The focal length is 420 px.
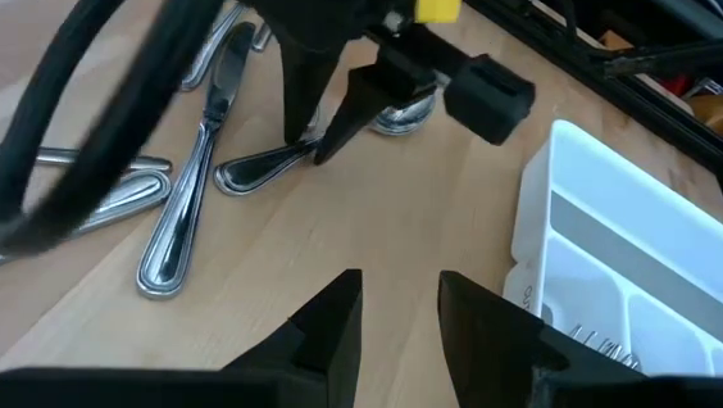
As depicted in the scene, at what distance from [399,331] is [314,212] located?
7.9 centimetres

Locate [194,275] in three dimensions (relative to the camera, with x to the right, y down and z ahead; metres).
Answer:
(-0.076, 0.032, 0.185)

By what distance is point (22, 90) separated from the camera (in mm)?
200

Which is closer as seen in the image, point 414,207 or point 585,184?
point 414,207

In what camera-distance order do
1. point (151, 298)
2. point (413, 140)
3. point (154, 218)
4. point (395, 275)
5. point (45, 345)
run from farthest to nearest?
point (413, 140) → point (395, 275) → point (154, 218) → point (151, 298) → point (45, 345)

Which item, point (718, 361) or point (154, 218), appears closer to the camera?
point (154, 218)

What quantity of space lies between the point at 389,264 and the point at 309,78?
0.112 metres

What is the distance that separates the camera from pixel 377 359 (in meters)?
0.199

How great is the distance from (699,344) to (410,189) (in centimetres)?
18.9

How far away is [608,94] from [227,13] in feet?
1.466

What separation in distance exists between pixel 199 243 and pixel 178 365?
5.7 centimetres

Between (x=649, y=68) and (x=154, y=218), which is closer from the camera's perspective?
(x=154, y=218)

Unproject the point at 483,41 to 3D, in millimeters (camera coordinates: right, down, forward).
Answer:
(133, -177, 462)

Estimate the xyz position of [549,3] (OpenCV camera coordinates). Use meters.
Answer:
(0.249, -0.266, 0.563)

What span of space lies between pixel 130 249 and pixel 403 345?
0.450 ft

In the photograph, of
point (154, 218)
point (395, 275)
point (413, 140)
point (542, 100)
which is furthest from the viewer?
point (542, 100)

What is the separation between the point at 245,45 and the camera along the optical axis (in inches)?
11.24

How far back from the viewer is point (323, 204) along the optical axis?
24.0 cm

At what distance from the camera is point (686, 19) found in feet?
2.315

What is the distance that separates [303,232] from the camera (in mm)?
222

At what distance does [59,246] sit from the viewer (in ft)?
0.548

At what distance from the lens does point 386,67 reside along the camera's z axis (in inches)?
7.84

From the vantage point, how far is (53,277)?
0.160 metres
